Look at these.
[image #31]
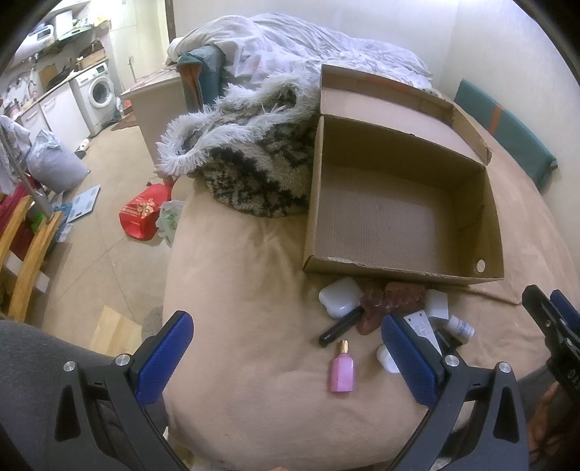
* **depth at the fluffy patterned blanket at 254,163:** 12 inches
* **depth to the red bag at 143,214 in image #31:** 32 inches
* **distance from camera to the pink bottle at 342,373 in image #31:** 8 inches
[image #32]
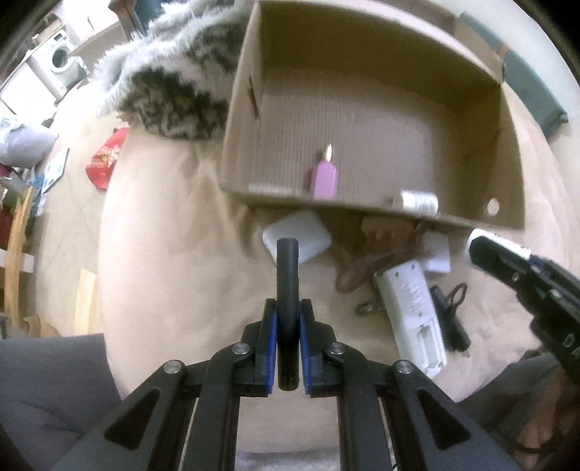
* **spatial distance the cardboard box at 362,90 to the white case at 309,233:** 8 inches
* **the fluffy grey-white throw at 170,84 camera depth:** 7 inches
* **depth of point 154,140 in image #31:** 30 inches
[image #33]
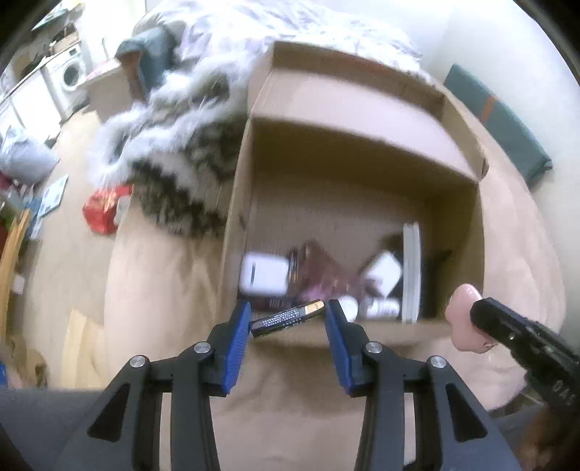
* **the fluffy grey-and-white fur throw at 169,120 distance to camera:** 10 inches
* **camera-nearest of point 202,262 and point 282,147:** point 282,147
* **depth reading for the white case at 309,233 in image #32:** 8 inches
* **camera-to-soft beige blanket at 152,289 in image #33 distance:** 9 inches
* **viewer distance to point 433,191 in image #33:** 10 inches
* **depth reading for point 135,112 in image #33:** 10 inches
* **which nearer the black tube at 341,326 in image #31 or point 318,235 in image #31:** the black tube at 341,326 in image #31
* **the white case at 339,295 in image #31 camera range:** 10 inches
